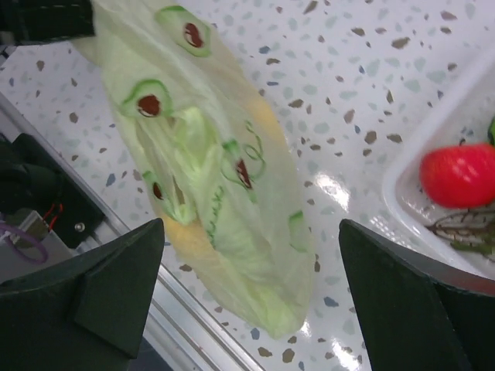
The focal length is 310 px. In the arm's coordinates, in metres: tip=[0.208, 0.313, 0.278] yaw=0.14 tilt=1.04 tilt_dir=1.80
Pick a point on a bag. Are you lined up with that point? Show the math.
Bag: at (205, 139)
Where the gripper would land if lowered straight down: (282, 234)
Offset right in the picture: about -0.045 m
Offset up in the picture: about 0.067 m
Picture right, in the arm's axes = (cos(yaw), sin(yaw)) = (cos(0.14), sin(0.14)) = (0.990, 0.140)
Picture up, in the arm's axes = (-sin(yaw), cos(yaw)) = (-0.140, 0.990)
Move = offset right * picture right + offset up * picture up = -0.045 * (0.990, 0.140) + 0.067 * (-0.140, 0.990) = (-0.054, 0.060) m
Target = tip + move = (0.208, 0.313) + (-0.054, 0.060) = (0.154, 0.373) m
Length of the move = sqrt((-0.054)^2 + 0.060^2) = 0.081 m
Lined up (within 0.02 m)? 0.081 >= 0.02, so no
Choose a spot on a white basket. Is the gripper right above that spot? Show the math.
White basket: at (462, 115)
Where the gripper would land if lowered straight down: (282, 234)
Offset right in the picture: about 0.234 m
Offset up in the picture: about 0.149 m
Picture right, in the arm's axes = (cos(yaw), sin(yaw)) = (cos(0.14), sin(0.14)) = (0.990, 0.140)
Picture up, in the arm's axes = (-sin(yaw), cos(yaw)) = (-0.140, 0.990)
Move = offset right * picture right + offset up * picture up = 0.234 * (0.990, 0.140) + 0.149 * (-0.140, 0.990) = (0.211, 0.180) m
Target = tip + move = (0.208, 0.313) + (0.211, 0.180) = (0.419, 0.493) m
Length of the move = sqrt(0.211^2 + 0.180^2) = 0.277 m
Lined up (within 0.02 m)? 0.277 >= 0.02, so no
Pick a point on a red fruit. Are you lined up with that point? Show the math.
Red fruit: at (456, 174)
Where the gripper would land if lowered straight down: (282, 234)
Offset right in the picture: about 0.184 m
Offset up in the picture: about 0.059 m
Picture right, in the arm's axes = (cos(yaw), sin(yaw)) = (cos(0.14), sin(0.14)) = (0.990, 0.140)
Picture up, in the arm's axes = (-sin(yaw), cos(yaw)) = (-0.140, 0.990)
Move = offset right * picture right + offset up * picture up = 0.184 * (0.990, 0.140) + 0.059 * (-0.140, 0.990) = (0.174, 0.084) m
Target = tip + move = (0.208, 0.313) + (0.174, 0.084) = (0.382, 0.397) m
Length of the move = sqrt(0.174^2 + 0.084^2) = 0.193 m
Lined up (within 0.02 m)? 0.193 >= 0.02, so no
